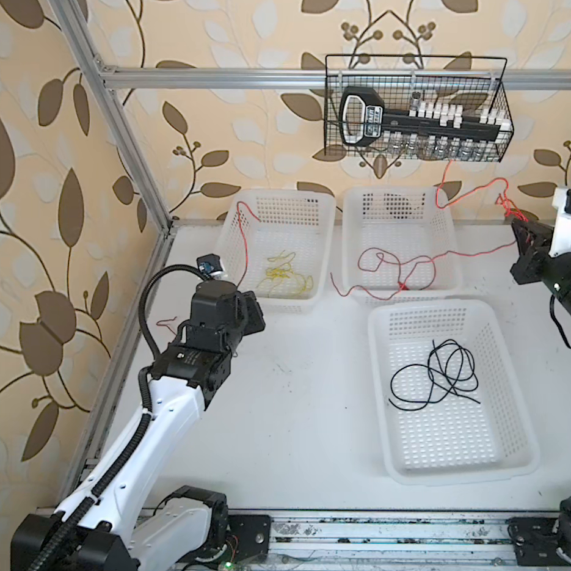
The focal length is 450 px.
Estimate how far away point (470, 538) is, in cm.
76.0
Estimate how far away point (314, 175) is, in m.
1.137
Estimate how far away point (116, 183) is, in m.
1.043
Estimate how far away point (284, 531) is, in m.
0.764
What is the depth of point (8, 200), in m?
0.710
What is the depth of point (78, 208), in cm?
91.2
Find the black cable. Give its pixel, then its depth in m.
(448, 370), 0.930 m
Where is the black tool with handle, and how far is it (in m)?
(364, 120), 0.853 m
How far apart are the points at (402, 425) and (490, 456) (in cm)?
17.1
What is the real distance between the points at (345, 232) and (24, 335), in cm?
64.7
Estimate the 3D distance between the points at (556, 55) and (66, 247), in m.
1.034
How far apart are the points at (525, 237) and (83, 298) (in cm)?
85.1
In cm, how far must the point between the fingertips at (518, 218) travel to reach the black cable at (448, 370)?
38.2
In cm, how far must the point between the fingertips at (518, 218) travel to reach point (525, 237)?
3.5
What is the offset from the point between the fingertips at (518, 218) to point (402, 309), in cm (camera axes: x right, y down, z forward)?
-14.8, 16.2, 24.5
